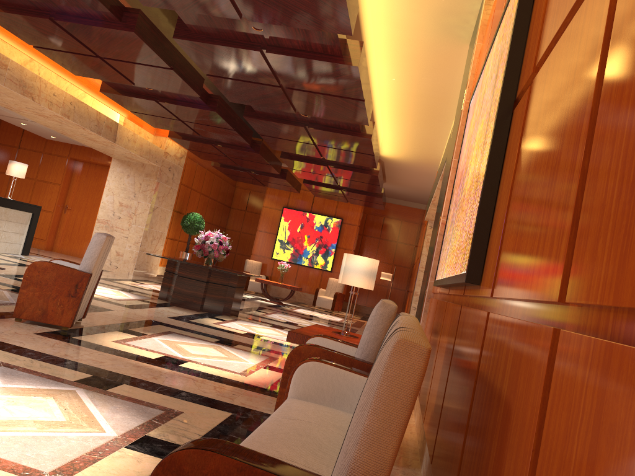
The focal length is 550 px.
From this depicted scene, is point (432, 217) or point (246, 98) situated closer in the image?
point (246, 98)

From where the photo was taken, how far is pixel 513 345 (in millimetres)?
1368

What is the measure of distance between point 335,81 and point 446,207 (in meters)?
2.20

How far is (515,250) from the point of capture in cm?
159

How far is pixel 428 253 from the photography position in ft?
20.4

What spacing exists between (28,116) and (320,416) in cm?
1004

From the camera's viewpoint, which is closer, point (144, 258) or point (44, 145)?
point (144, 258)

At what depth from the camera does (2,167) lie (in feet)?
51.5

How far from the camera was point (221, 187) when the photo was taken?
62.2 feet

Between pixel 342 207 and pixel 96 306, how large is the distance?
36.7 feet

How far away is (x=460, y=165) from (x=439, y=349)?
1351mm

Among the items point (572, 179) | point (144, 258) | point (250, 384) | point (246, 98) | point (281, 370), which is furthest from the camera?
point (144, 258)

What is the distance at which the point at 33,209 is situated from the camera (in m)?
12.2

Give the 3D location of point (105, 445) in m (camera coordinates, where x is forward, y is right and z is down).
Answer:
(2.68, -1.03, 1.12)

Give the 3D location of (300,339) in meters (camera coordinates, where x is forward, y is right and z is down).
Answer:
(4.39, -0.14, 0.99)

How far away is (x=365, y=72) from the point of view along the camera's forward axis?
654 centimetres

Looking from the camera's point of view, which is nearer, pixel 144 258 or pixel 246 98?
pixel 246 98

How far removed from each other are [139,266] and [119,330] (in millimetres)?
8099

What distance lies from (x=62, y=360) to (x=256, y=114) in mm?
5749

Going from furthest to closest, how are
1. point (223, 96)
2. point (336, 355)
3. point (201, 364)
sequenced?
point (223, 96)
point (201, 364)
point (336, 355)

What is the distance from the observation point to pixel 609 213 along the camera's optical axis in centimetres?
88

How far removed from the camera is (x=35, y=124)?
12529mm

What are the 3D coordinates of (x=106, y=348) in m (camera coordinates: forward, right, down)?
(4.83, -1.85, 1.16)
